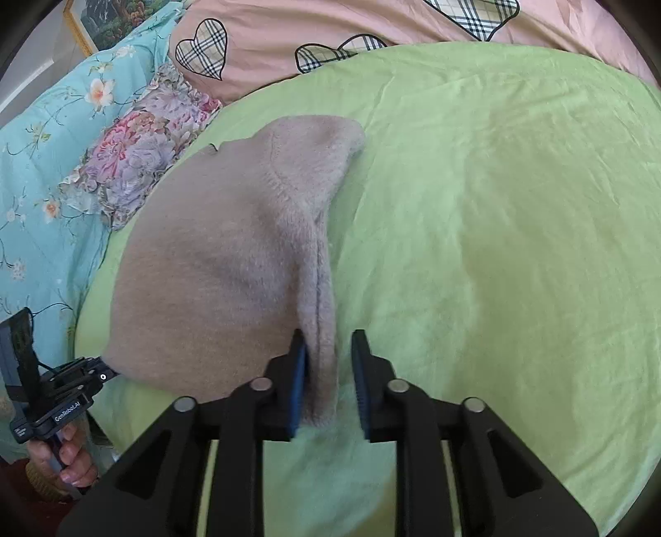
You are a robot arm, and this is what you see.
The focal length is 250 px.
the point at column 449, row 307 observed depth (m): 0.13
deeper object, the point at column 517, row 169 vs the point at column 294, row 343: point at column 517, row 169
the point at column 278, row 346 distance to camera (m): 0.12
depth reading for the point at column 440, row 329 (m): 0.12
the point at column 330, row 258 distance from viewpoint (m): 0.18
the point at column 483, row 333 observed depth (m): 0.11
